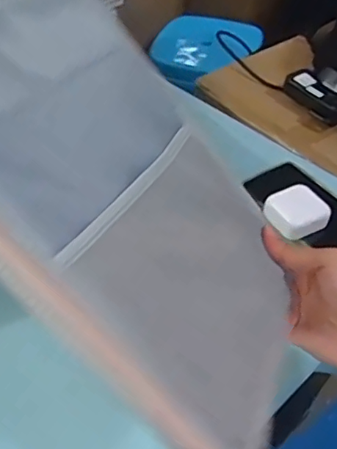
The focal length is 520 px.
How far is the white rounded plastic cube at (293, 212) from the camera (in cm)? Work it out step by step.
Endpoints: (270, 224), (324, 201)
Real size ≈ 6.3 cm
Size in the image = √((324 − 270)² + (224 − 201)²) = 59 px
Depth = focal length × real size / size in the image = 520 × 6.3 / 59 = 55.5 cm
